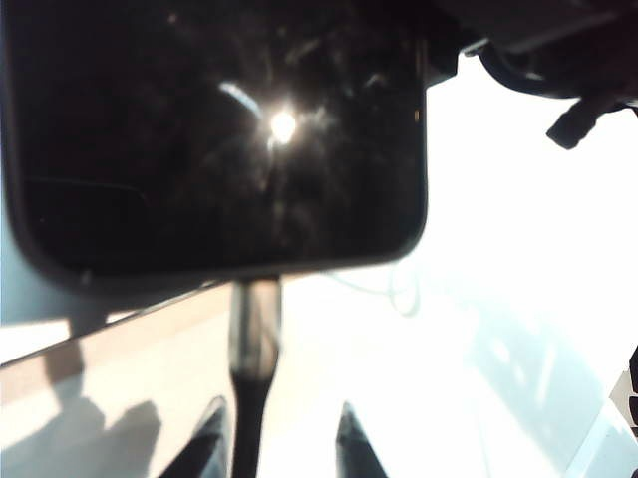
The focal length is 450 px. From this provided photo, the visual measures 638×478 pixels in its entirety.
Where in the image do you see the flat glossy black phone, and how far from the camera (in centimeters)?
[220,129], 7.7 centimeters

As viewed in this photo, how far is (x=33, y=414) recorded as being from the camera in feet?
0.447

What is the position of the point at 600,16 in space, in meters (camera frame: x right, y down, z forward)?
(0.055, -0.045, 0.091)

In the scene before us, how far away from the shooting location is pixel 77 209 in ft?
0.222

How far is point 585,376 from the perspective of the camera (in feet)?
1.141

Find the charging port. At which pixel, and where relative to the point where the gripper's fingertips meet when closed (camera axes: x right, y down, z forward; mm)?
(255, 272), offset (-4, -32, -13)

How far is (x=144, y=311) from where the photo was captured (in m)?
0.155

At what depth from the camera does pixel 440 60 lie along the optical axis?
0.127m

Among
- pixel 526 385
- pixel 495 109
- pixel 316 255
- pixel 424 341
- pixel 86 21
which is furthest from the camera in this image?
pixel 495 109

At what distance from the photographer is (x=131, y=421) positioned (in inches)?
5.97

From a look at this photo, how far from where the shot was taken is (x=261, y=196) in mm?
82

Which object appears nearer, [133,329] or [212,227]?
[212,227]

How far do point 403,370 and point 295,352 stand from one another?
6.6 cm

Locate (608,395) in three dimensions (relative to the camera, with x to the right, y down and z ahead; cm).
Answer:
(22.3, 12.3, 36.0)

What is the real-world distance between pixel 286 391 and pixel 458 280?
0.145 metres

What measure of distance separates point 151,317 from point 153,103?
4.44 inches

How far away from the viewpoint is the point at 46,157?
0.065m

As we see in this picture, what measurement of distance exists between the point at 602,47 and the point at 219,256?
0.339ft

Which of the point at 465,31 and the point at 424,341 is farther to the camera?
the point at 424,341
